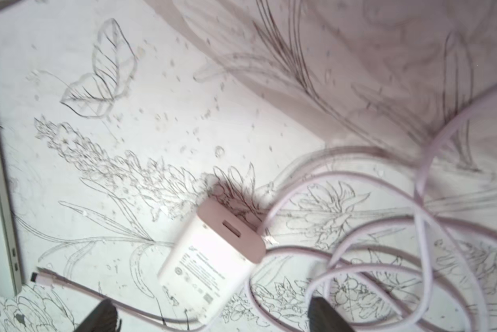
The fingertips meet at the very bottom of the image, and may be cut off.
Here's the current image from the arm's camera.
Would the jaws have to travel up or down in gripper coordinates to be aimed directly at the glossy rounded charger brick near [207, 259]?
Down.
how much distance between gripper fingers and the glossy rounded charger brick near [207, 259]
Approximately 5.9 cm.
